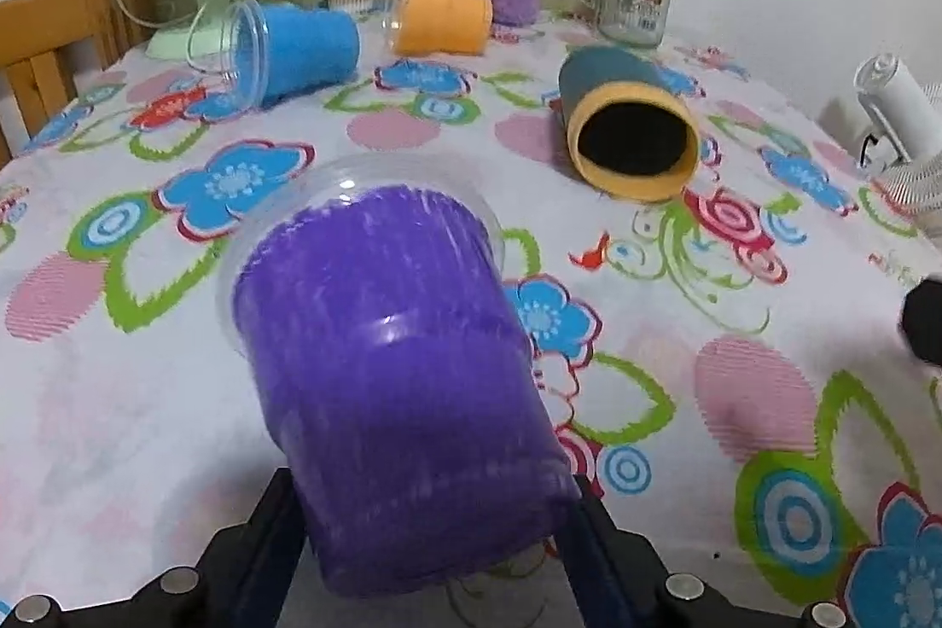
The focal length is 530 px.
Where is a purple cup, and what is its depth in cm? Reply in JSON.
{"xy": [397, 389], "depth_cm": 9.1}
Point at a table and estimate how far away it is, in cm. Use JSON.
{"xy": [166, 398], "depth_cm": 15.9}
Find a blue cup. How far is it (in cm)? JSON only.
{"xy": [299, 54], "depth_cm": 28.8}
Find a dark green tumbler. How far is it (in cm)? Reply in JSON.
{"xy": [627, 133], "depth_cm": 26.6}
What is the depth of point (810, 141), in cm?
34.0
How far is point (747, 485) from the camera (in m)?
0.139
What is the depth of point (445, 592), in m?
0.121
